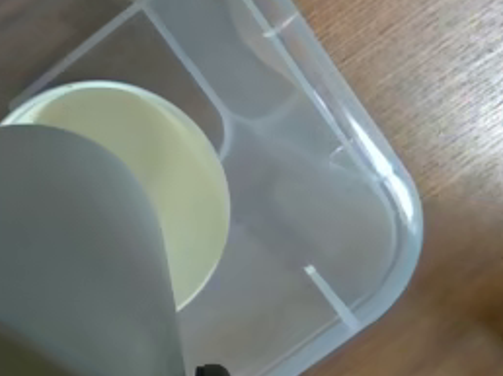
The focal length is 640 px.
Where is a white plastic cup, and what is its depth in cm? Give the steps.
Location: (108, 112)
Edge pixels: (62, 85), (221, 252)
Span in the image = sqrt((221 - 62)**2 + (252 - 85)**2) = 231 px
Physical span ~ 10.1 cm
Distance = focal length * physical span / span in the image = 640 * 10.1 / 231 = 28.0 cm
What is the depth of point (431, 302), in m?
0.318
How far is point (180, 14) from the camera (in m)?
0.266
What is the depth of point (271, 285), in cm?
30.3
